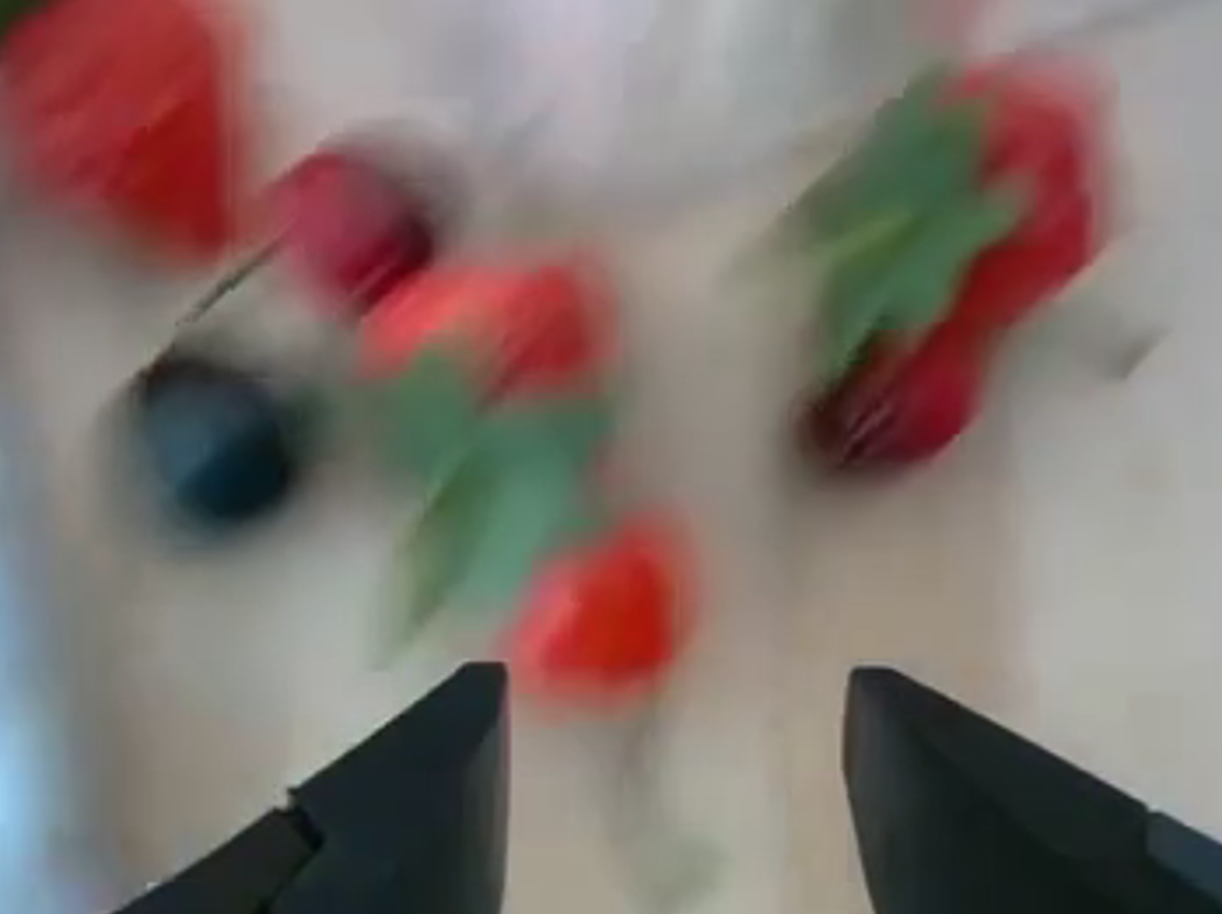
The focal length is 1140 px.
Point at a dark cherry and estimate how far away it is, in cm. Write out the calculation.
Pixel: (211, 418)
Opposite edges: (165, 356), (269, 513)
Size in pixels = √((269 - 165)² + (513 - 356)²) = 188 px
True size ≈ 2.3 cm
Distance from the camera = focal length × true size / size in pixels = 1140 × 2.3 / 188 = 13.9 cm
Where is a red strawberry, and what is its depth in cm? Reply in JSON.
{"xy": [113, 47], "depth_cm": 12.5}
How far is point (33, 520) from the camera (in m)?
0.14
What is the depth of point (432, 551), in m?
0.14
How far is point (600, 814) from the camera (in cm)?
15.3
